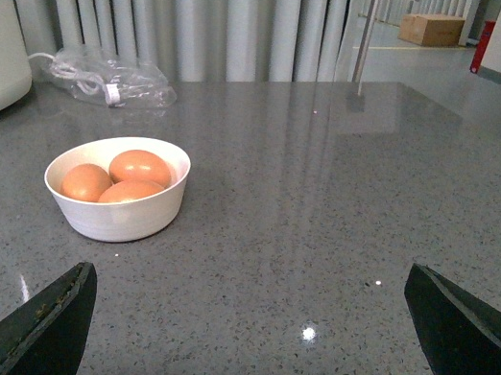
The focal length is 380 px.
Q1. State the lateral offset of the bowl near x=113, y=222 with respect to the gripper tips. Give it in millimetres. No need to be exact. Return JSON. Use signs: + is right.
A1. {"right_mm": -84}

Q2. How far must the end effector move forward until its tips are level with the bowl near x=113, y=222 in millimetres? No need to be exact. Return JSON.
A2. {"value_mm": 161}

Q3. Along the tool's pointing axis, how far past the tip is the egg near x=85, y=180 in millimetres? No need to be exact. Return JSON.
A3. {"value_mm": 200}

